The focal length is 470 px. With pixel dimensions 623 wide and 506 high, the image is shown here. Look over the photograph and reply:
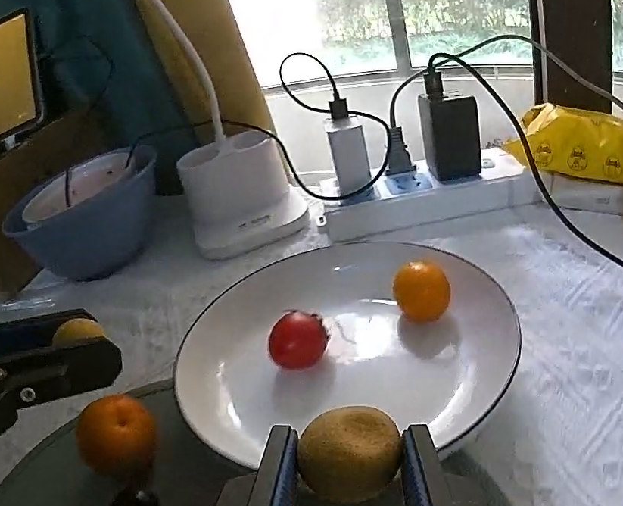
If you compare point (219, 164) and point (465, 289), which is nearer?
point (465, 289)

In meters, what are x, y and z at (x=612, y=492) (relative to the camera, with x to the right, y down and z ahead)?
(0.126, 0.097, 0.146)

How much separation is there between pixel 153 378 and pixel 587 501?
0.835 ft

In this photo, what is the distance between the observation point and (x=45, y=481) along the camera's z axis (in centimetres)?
21.9

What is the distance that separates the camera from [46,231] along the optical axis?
342mm

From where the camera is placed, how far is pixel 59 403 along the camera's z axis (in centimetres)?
27.6

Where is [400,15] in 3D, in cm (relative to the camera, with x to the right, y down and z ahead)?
(33.1, -95.3, 165.8)

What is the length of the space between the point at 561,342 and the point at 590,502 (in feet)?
0.32

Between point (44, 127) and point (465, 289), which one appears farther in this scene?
point (44, 127)

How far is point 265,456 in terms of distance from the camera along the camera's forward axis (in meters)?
0.10

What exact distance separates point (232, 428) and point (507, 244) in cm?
22.4

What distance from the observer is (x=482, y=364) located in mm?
209

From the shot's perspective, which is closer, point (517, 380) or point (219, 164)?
point (517, 380)

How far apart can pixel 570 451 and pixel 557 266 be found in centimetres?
14.3

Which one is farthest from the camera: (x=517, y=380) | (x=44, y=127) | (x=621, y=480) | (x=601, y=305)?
(x=44, y=127)

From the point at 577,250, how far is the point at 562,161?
0.266ft

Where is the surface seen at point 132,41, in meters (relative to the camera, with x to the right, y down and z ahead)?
(-0.177, -0.212, 0.403)

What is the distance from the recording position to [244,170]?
0.40m

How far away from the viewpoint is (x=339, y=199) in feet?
1.19

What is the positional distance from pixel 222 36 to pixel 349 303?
0.869 feet

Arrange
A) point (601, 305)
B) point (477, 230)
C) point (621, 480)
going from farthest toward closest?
1. point (477, 230)
2. point (601, 305)
3. point (621, 480)

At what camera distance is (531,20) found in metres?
0.39

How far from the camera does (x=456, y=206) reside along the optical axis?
1.164 ft
